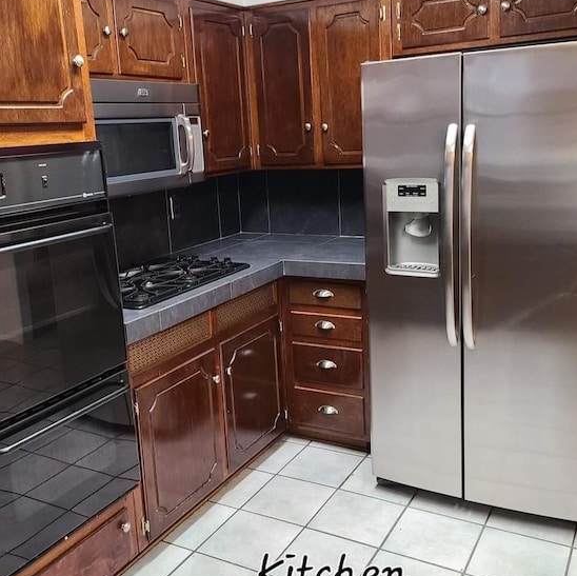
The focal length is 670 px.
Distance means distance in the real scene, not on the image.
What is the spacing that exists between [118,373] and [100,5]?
4.51ft

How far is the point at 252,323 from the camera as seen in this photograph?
117 inches

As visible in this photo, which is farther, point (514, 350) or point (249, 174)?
point (249, 174)

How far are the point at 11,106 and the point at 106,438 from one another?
106 centimetres

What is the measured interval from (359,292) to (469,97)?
1.00 metres

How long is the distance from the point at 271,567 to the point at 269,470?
69 cm

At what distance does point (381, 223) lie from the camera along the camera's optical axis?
2583 millimetres

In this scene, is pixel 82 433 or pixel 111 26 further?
pixel 111 26

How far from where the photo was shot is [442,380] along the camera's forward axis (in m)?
2.60

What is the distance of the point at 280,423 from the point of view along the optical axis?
3.27 metres

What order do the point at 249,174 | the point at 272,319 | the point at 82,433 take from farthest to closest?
the point at 249,174
the point at 272,319
the point at 82,433

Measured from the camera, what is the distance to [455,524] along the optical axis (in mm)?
2609

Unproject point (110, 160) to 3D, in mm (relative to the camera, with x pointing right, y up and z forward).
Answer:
(-674, 482, 2526)

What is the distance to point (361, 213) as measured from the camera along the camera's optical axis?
3550 millimetres

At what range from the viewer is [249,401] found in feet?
9.81

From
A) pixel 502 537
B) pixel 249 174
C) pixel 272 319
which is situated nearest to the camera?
pixel 502 537

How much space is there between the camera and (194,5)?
296 cm

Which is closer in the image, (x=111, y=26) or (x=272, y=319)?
(x=111, y=26)

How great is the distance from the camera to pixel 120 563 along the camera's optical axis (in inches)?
91.6

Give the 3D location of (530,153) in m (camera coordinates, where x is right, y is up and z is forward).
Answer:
(0.83, 0.46, 2.26)

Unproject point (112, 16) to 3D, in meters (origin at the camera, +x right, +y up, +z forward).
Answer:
(-0.67, 1.04, 2.54)

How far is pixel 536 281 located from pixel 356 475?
123cm

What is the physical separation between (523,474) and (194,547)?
127cm
